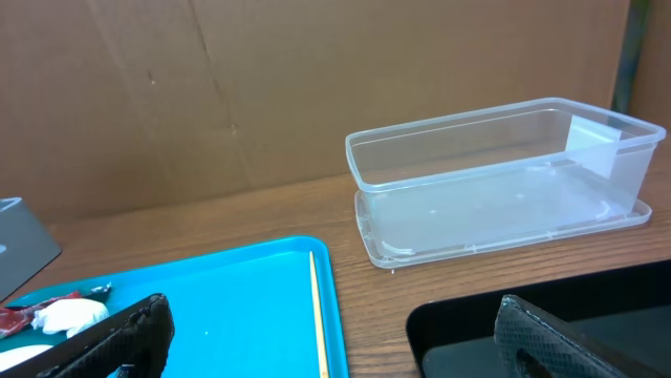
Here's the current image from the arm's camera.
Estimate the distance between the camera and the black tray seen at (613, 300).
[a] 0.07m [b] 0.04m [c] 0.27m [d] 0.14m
c
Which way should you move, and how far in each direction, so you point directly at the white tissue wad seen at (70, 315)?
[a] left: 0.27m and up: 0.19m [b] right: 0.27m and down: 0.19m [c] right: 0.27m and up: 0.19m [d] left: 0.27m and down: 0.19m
d
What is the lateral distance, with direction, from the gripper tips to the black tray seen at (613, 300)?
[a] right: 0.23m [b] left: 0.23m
a
